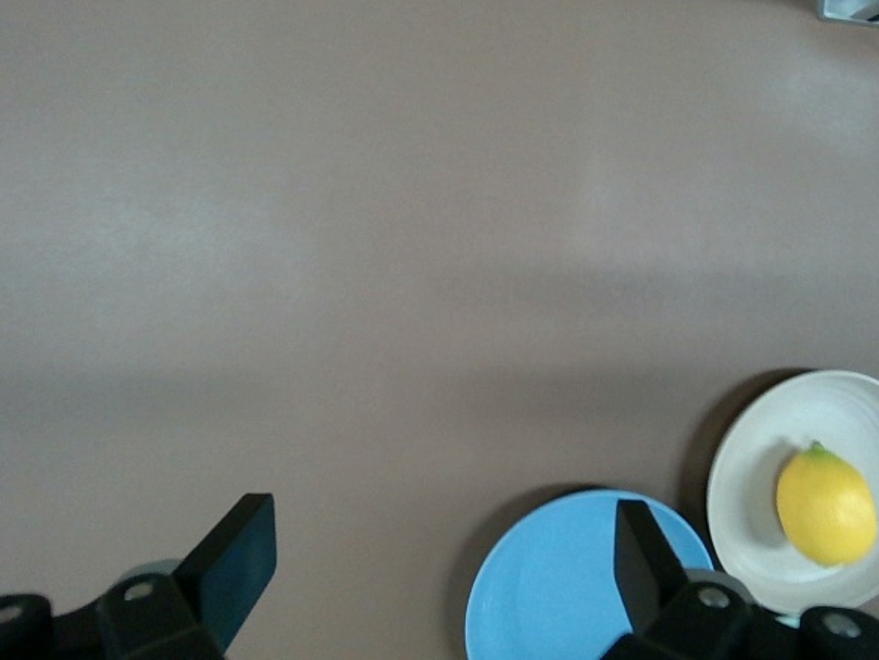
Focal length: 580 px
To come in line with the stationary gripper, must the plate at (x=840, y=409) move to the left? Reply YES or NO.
YES.

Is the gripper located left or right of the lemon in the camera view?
left

